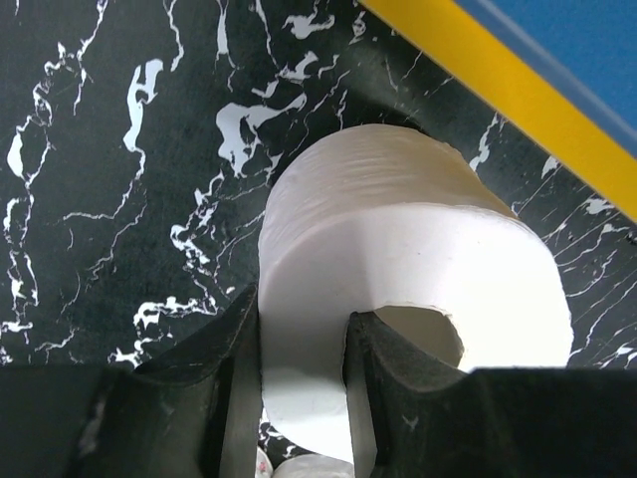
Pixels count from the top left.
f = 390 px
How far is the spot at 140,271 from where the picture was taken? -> 25.7cm
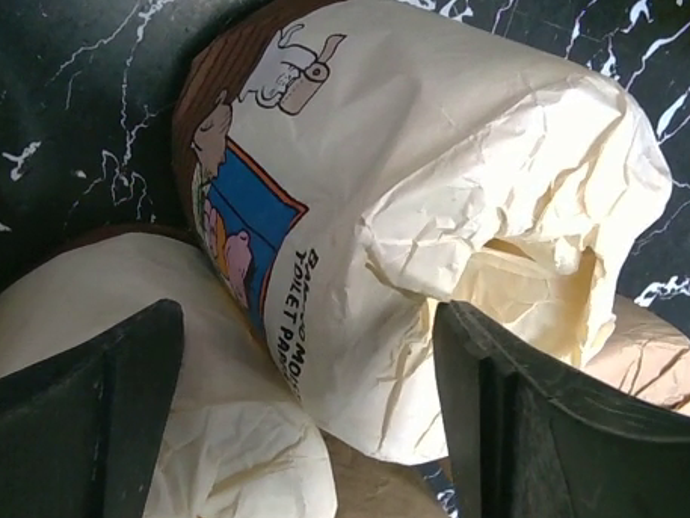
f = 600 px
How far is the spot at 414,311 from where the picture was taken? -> 14.0cm
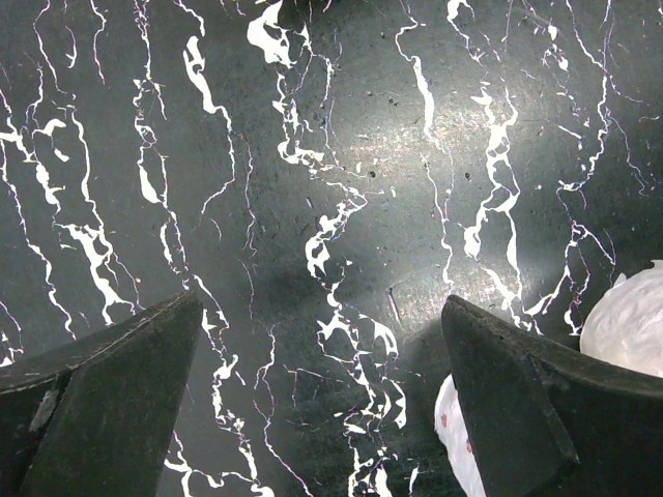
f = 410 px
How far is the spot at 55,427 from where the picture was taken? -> 7.1cm
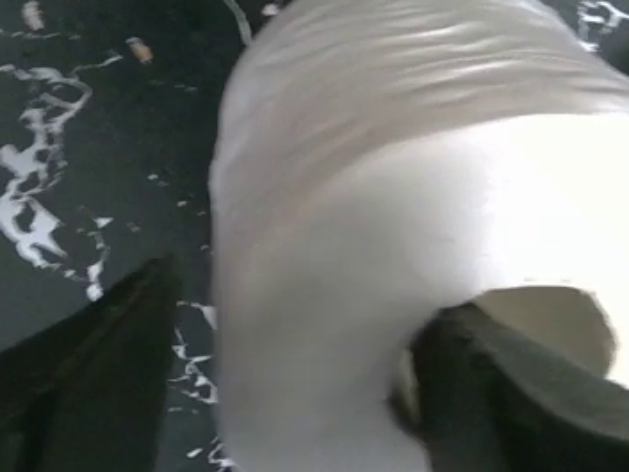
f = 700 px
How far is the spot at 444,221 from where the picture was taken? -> 10.6cm
